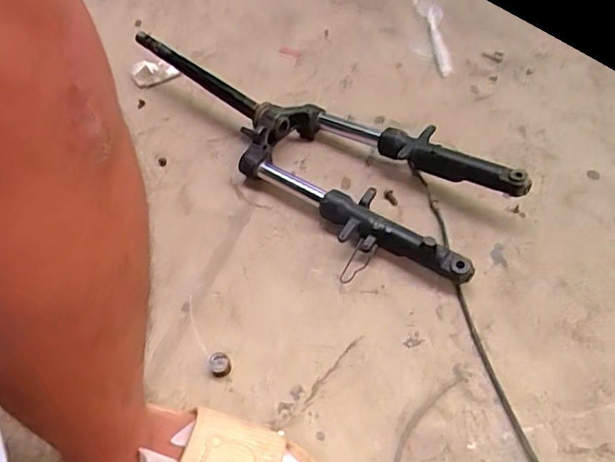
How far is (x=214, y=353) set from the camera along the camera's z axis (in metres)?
0.613

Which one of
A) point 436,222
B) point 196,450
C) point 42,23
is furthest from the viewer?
point 436,222

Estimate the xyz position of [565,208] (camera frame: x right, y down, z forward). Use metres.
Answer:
(0.368, -0.032, 0.746)

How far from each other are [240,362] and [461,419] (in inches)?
9.95

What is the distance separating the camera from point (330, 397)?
0.579 meters

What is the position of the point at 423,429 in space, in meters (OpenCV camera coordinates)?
(0.123, 0.209, 0.552)

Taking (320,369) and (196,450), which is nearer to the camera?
(196,450)

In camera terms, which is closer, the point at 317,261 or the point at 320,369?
the point at 320,369

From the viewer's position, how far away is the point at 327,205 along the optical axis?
2.367 ft

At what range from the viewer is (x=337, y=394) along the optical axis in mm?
580

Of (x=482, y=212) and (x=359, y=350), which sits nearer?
(x=359, y=350)

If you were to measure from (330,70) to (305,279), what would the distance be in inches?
14.91

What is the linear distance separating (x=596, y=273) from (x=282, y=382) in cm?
41.9

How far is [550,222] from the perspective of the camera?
2.405 ft

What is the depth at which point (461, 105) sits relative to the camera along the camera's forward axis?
0.953 meters

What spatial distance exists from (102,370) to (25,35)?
21.8cm

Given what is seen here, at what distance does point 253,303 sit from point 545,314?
0.356m

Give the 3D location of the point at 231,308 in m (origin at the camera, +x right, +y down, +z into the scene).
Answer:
(-0.097, 0.098, 0.663)

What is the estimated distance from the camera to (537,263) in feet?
2.224

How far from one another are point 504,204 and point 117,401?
1.937 ft

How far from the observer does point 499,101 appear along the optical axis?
3.044 ft

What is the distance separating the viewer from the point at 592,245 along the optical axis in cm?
69.3

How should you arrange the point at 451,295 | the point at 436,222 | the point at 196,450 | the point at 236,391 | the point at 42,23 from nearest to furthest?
the point at 42,23
the point at 196,450
the point at 236,391
the point at 451,295
the point at 436,222
